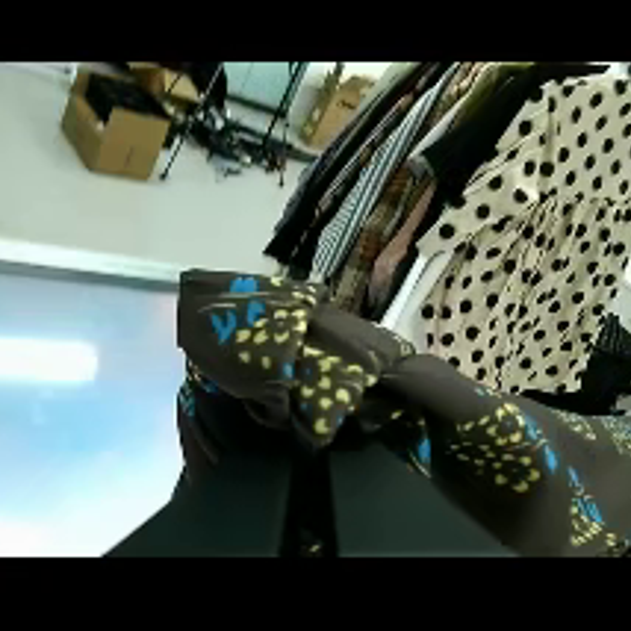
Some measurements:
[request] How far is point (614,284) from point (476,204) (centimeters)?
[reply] Around 42.1 cm.
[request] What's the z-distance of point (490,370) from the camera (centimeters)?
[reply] Around 138.4 cm.
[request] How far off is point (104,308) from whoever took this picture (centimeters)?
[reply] Around 112.4 cm.
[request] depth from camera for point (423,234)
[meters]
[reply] Around 1.248 m.
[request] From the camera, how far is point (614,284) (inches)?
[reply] Around 55.8 in.
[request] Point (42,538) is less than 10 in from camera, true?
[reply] No.
